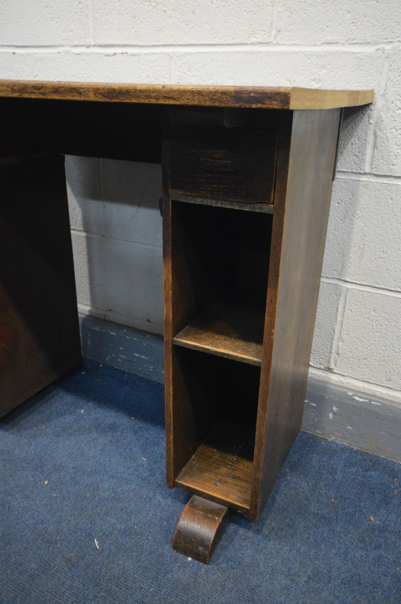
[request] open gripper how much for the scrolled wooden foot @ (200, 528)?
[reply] 8 cm
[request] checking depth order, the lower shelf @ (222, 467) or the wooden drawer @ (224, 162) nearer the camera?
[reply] the wooden drawer
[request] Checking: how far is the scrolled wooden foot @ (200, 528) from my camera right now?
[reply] 122 cm
